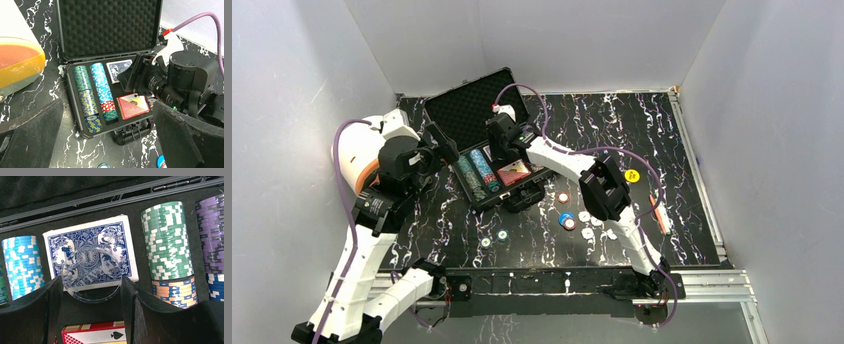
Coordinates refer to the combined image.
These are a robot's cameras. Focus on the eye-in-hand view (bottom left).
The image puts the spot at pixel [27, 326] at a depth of 7 cm.
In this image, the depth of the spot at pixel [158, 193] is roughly 15 cm.
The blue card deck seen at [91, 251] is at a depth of 15 cm.
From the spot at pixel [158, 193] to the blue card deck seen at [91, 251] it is 8 cm.
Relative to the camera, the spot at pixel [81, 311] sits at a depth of 16 cm.
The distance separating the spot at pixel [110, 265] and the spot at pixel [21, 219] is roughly 11 cm.
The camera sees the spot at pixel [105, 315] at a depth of 16 cm.
